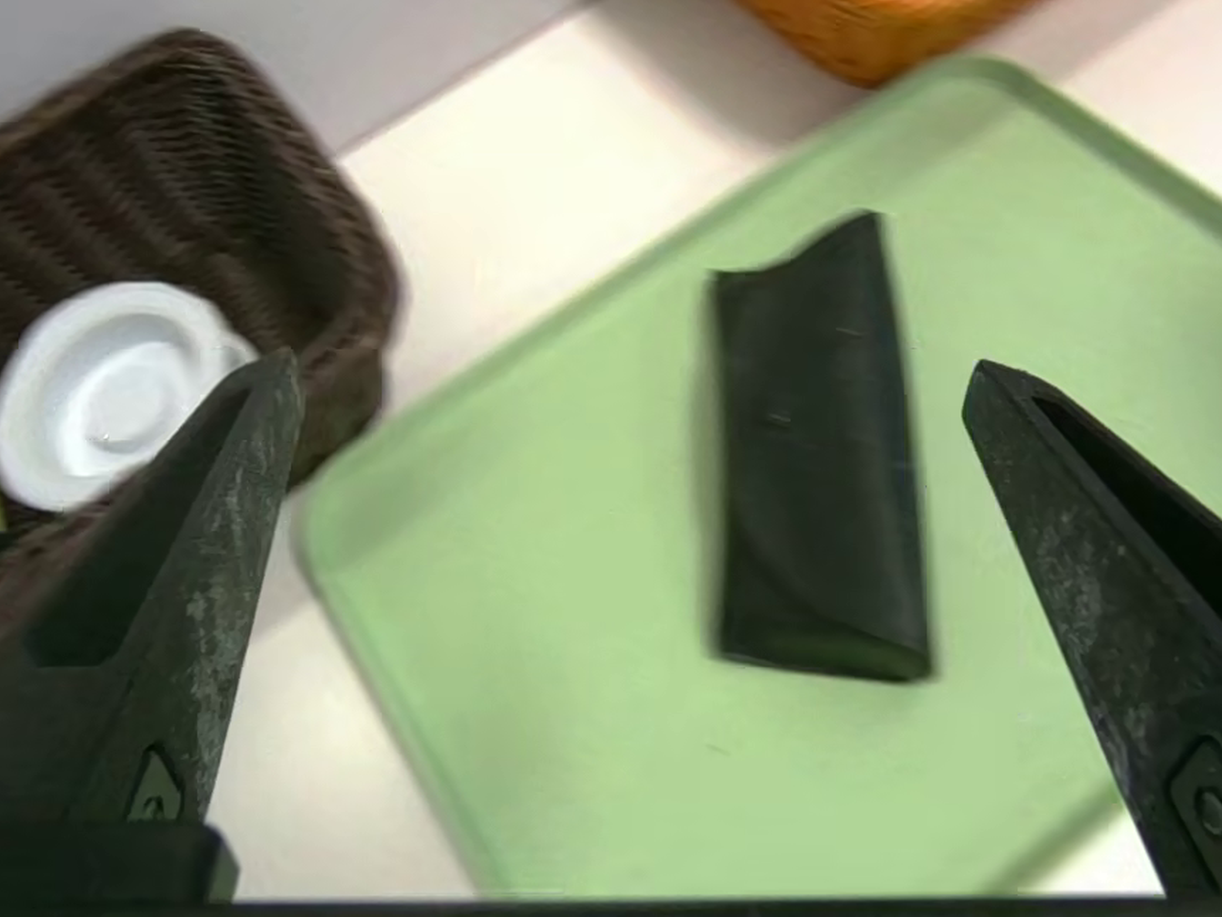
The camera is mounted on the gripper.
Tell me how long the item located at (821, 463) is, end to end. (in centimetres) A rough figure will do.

16 centimetres

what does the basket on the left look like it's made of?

it looks like it's made of a woven, wicker-like material.

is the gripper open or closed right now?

it's open

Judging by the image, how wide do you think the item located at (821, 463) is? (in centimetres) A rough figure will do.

7 centimetres

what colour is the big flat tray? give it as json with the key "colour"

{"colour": "green"}

